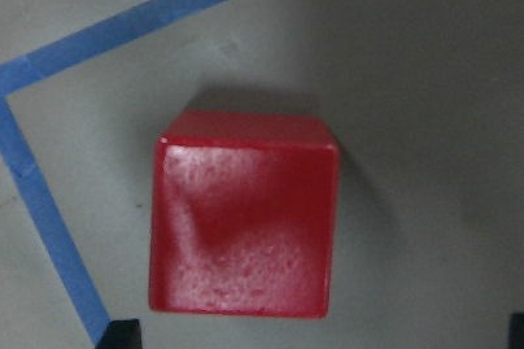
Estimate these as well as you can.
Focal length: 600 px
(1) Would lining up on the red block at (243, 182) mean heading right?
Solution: no
